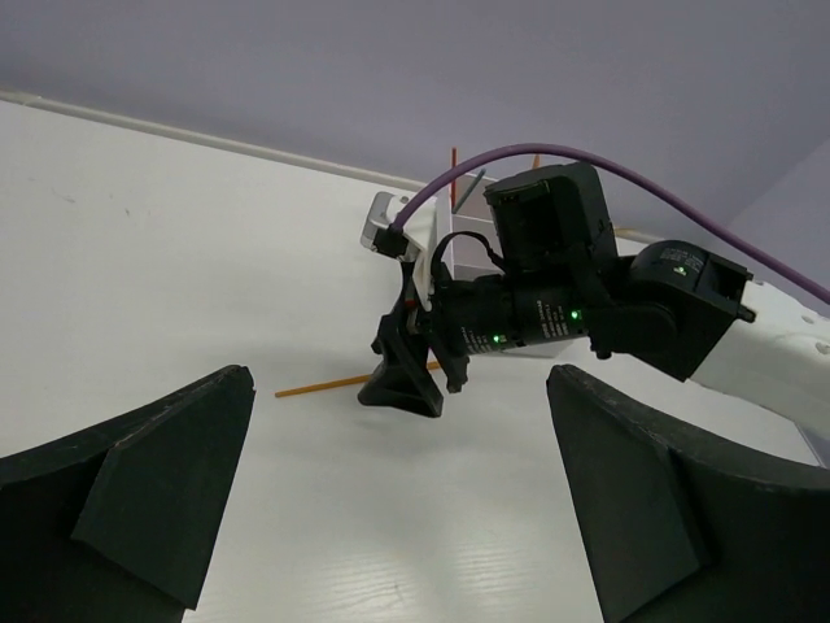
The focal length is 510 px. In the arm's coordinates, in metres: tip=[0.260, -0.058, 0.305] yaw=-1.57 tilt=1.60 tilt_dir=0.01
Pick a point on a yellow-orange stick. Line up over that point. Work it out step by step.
Yellow-orange stick: pixel (298, 392)
Spot straight below the gripper: (256, 594)
Gap right in the image ~ 0.005 m
Gap up in the image ~ 0.168 m
Image right, in the arm's axes = (cos(yaw), sin(yaw)) = (cos(-1.57), sin(-1.57)) = (0.001, -1.000)
Image up, in the arm's axes = (-sin(yaw), cos(yaw)) = (1.000, 0.001)
Move = gap right * image right + gap up * image up = 0.005 * (0.001, -1.000) + 0.168 * (1.000, 0.001) = (0.168, -0.005) m
Target = tip + move = (0.260, -0.058) + (0.168, -0.005) = (0.428, -0.063) m
Distance to move = sqrt(0.168**2 + (-0.005)**2) = 0.168 m
Already lined up (within 0.02 m)? 0.168 >= 0.02, so no
